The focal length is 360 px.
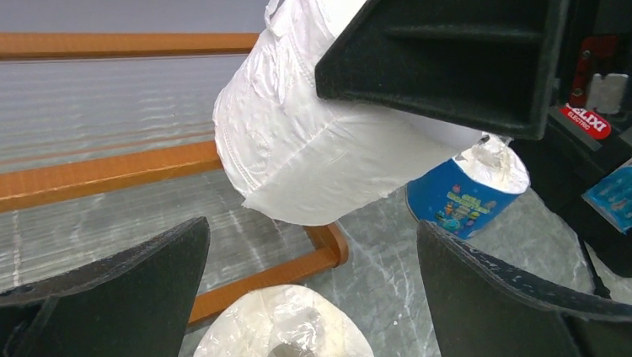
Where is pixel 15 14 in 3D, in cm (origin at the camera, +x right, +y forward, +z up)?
(-26.4, 32.7, 14.4)

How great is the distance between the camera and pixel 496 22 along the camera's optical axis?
9.4cm

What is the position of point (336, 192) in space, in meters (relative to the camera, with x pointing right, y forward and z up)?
(0.010, 0.172, -0.007)

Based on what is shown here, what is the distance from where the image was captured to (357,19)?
11.7 centimetres

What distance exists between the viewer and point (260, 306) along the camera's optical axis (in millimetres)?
226

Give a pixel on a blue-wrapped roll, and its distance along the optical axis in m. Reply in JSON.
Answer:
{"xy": [467, 195], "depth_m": 0.400}

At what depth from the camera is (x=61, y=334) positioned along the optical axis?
0.068 meters

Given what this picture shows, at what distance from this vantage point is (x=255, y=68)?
0.558 feet

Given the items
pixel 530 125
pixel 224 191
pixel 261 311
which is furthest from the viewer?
pixel 224 191

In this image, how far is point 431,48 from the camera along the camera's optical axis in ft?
0.352

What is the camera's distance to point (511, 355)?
0.237 ft

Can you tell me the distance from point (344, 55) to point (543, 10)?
0.060 metres

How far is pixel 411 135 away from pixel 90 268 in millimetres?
114

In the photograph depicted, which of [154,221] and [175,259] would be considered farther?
[154,221]

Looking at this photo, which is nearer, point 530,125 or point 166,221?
point 530,125

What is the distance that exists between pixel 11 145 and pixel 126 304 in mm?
394

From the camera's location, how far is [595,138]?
0.480m

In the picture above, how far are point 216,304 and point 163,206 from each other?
0.420 feet
